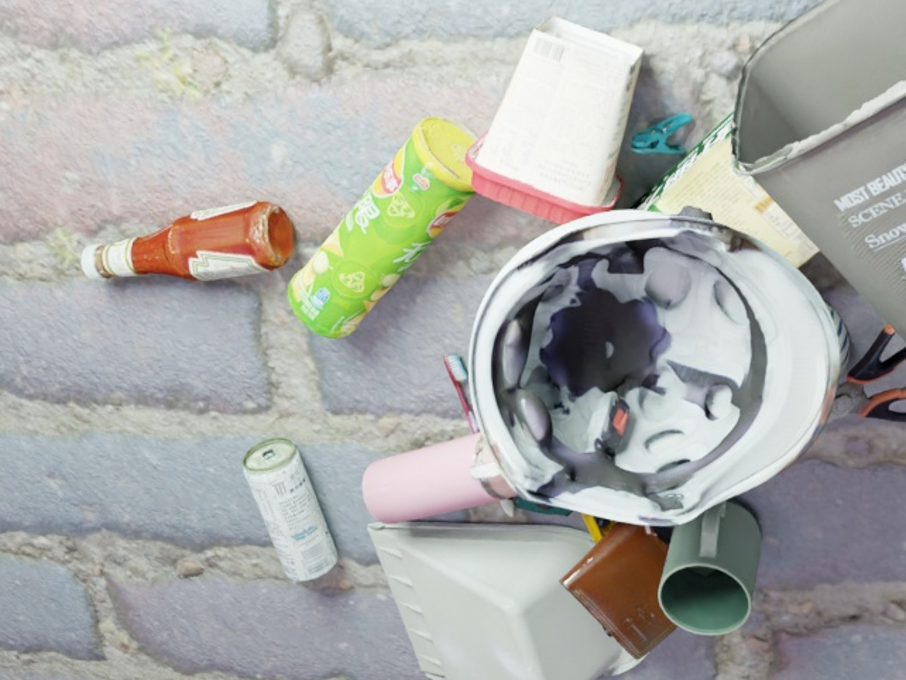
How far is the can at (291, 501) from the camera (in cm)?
131.7
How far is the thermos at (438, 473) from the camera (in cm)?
119.1
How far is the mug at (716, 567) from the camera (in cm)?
116.1
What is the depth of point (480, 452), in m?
1.210
